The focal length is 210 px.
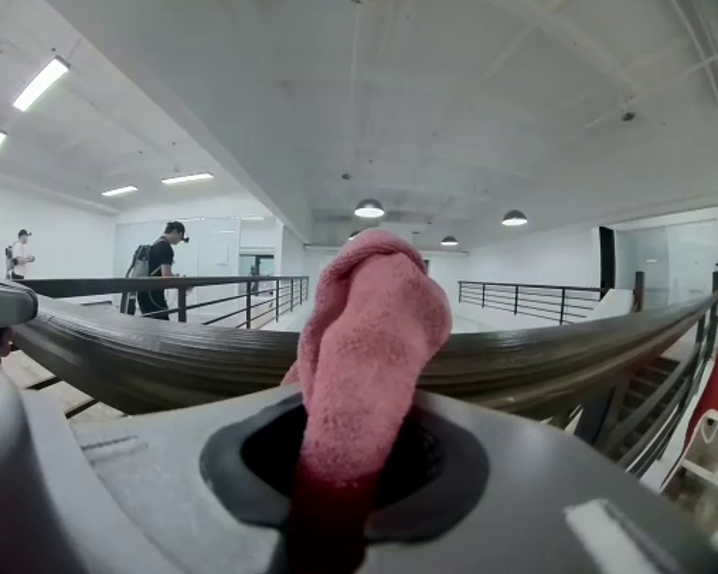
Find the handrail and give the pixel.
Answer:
(130, 353)

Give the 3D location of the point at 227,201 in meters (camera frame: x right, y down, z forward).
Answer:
(-3.106, -1.996, 4.302)

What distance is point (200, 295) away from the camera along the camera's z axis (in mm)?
4129

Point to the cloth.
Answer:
(370, 325)

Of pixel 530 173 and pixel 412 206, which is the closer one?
pixel 530 173

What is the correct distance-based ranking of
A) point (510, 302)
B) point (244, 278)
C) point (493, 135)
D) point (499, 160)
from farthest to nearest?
point (510, 302)
point (499, 160)
point (493, 135)
point (244, 278)

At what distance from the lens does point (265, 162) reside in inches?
89.89

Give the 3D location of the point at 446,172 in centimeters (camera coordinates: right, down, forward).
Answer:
(196.8, -251.5, 419.8)

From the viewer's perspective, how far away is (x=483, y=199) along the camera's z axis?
200.86 inches

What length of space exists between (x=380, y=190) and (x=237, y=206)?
3542 mm

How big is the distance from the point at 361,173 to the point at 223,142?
3.588 m

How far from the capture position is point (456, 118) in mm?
2647

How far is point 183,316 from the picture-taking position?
49.60 inches

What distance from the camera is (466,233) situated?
22.725 ft

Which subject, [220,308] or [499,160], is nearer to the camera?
[499,160]

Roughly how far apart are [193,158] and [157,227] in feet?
6.649

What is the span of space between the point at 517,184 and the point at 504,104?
2.606m

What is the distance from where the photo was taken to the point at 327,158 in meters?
3.844

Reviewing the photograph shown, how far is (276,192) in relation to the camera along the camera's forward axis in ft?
9.533
